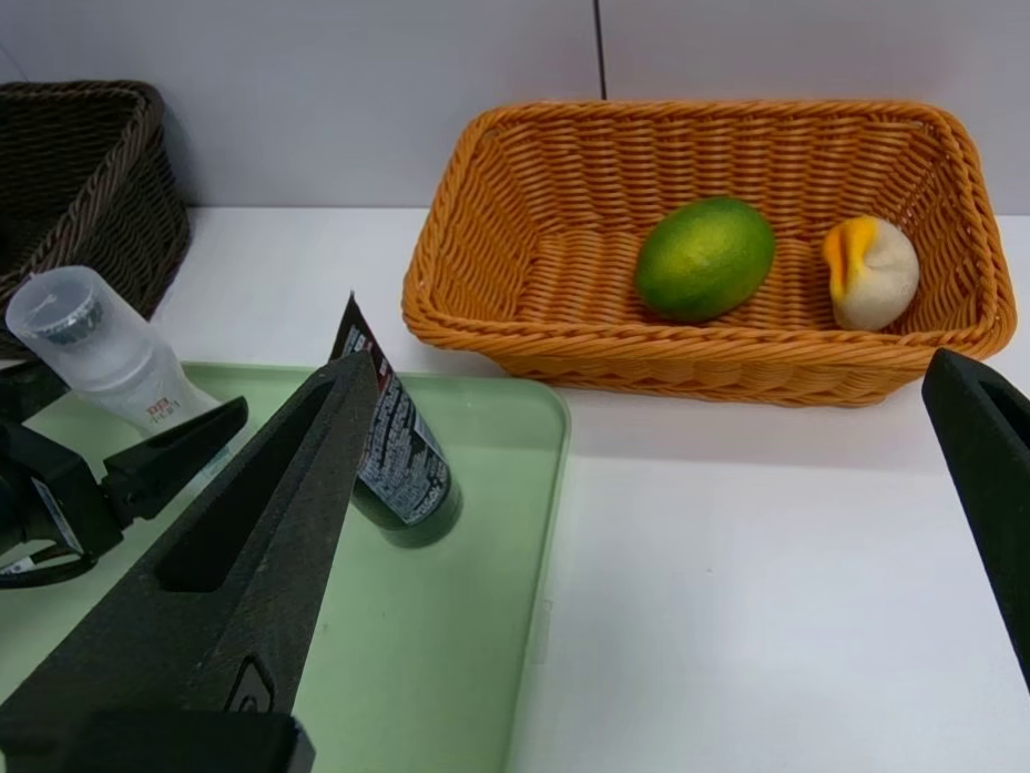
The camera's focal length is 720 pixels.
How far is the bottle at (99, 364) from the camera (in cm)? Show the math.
Actual size ≈ 4.2 cm
Endpoints: (74, 391), (144, 319)
Size in the image = √((144 − 74)² + (391 − 319)²) = 100 px
Distance = focal length × actual size ÷ size in the image = 720 × 4.2 ÷ 100 = 30.2 cm
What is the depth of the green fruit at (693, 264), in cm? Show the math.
Actual size ≈ 8.2 cm
Endpoints: (638, 292), (770, 226)
Size in the image = √((770 − 638)² + (292 − 226)²) = 148 px
Distance = focal length × actual size ÷ size in the image = 720 × 8.2 ÷ 148 = 39.9 cm
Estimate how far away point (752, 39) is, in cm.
40.9
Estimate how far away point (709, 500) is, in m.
0.383
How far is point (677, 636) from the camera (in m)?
0.343
